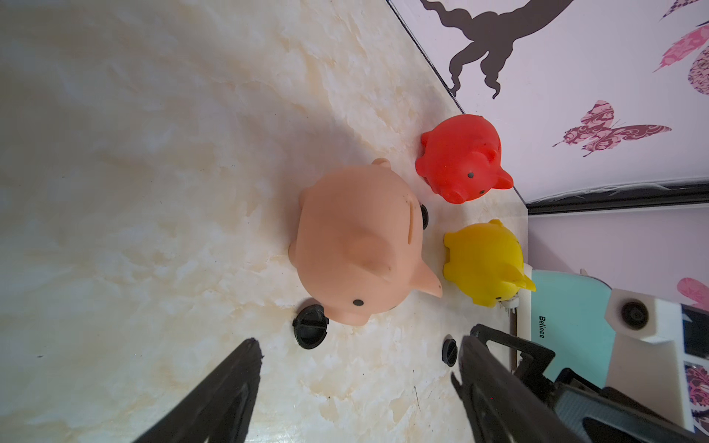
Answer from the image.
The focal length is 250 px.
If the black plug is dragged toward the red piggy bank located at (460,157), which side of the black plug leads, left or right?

right

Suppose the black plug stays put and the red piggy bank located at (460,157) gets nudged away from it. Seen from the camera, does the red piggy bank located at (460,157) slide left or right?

right

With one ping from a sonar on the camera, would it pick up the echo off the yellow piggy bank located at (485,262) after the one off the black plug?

yes

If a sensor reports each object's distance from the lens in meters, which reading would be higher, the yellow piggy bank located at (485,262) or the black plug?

the yellow piggy bank

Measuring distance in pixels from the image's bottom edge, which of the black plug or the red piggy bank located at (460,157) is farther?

the red piggy bank

